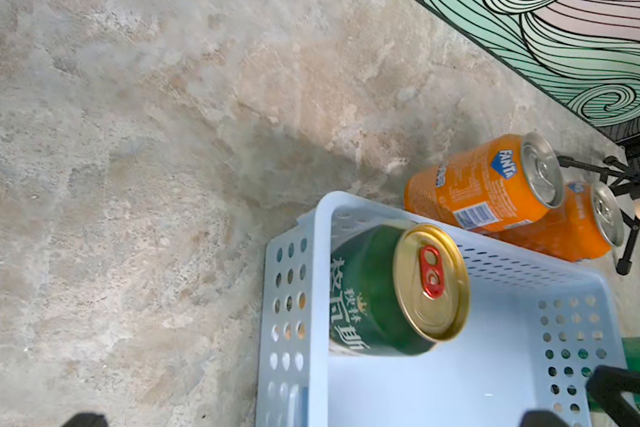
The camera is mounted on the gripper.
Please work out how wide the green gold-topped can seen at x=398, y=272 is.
7.3 centimetres
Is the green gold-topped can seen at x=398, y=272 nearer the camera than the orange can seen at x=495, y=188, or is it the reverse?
The green gold-topped can
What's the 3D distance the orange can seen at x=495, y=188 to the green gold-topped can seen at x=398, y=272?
14.7 centimetres
